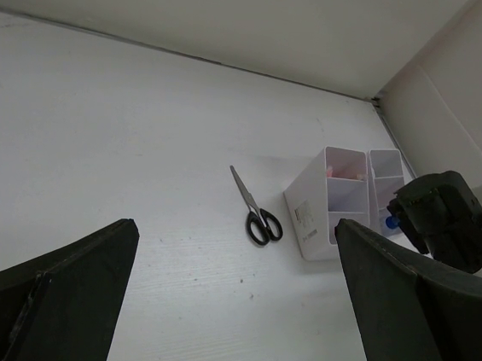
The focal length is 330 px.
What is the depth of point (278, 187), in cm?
63.0
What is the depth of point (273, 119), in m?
0.73
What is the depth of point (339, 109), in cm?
89.3
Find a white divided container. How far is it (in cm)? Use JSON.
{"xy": [318, 199], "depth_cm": 53.7}
